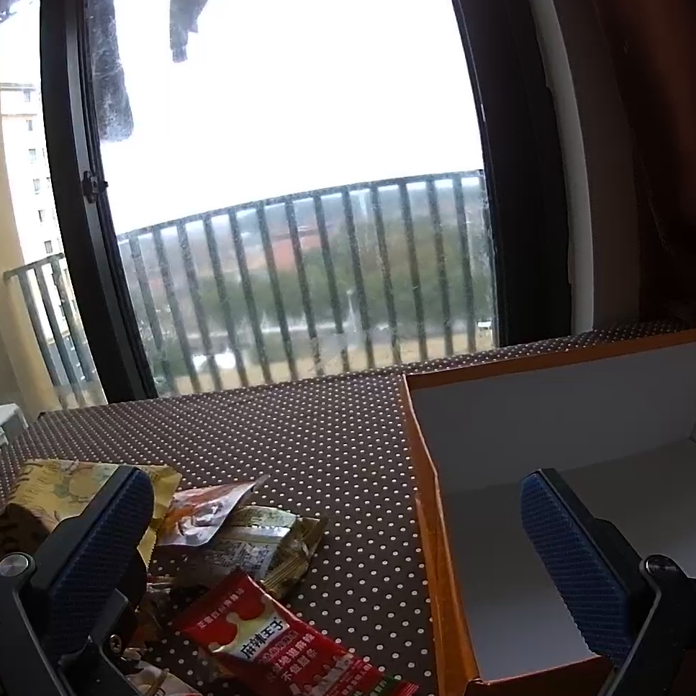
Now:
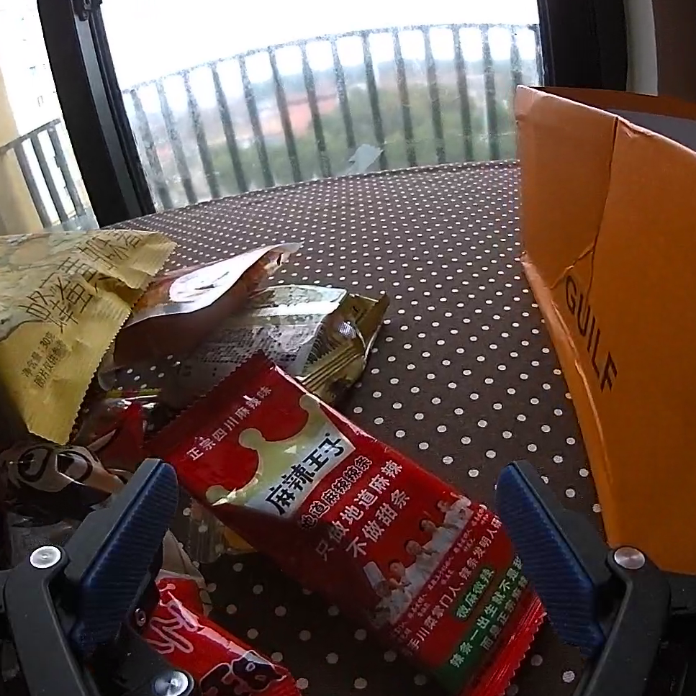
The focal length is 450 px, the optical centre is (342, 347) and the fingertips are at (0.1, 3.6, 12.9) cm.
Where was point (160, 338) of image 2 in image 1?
[173, 549]
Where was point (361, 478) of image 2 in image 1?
[291, 642]
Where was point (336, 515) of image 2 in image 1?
[276, 660]
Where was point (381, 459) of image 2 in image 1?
[303, 632]
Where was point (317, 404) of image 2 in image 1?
[271, 601]
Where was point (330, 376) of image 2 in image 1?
[282, 578]
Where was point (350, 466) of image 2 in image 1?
[286, 635]
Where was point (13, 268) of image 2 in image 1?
[74, 498]
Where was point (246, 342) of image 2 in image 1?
[230, 552]
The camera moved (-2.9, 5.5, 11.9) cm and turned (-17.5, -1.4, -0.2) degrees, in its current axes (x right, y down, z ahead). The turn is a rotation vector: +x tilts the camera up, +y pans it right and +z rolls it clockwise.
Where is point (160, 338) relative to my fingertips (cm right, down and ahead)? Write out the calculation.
In image 1: (173, 549)
Lens distortion: too large to triangulate
Depth by eye: about 19.0 cm
Right of the camera: about -8.1 cm
Down from the camera: about -0.4 cm
Offset = (right, down, depth) - fingertips = (-8.1, -0.4, 19.0) - (0.1, 3.6, 12.9) = (-8.2, -4.0, 6.1) cm
Between the fingers? no
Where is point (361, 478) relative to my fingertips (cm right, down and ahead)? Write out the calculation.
In image 1: (291, 642)
Lens distortion: too large to triangulate
Depth by eye: about 13.4 cm
Right of the camera = (x - centre x) * depth / focal length = (361 - 342) * 13.4 / 450 = 0.6 cm
Down from the camera = (y - centre y) * depth / focal length = (478 - 347) * 13.4 / 450 = 3.9 cm
Offset = (right, down, depth) - fingertips = (0.6, 3.9, 13.4) - (0.1, 3.6, 12.9) = (0.5, 0.3, 0.5) cm
Between the fingers? yes
